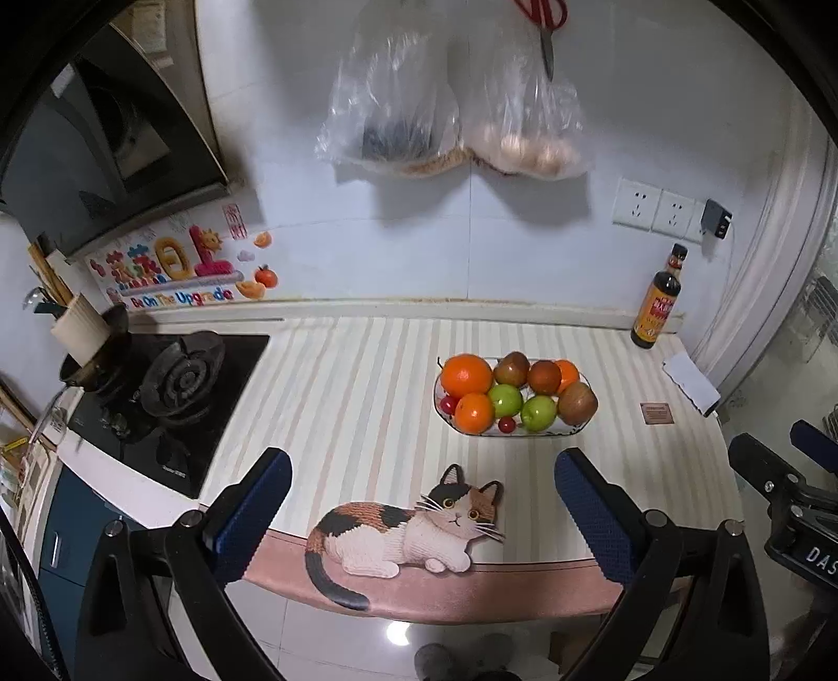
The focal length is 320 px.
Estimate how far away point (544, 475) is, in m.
0.436
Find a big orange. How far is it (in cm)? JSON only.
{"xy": [466, 374], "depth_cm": 48.3}
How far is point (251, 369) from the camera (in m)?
0.608
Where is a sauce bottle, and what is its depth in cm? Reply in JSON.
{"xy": [664, 289], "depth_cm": 48.2}
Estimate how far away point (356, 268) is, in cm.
61.7
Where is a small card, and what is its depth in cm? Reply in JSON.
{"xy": [655, 412], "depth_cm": 48.3}
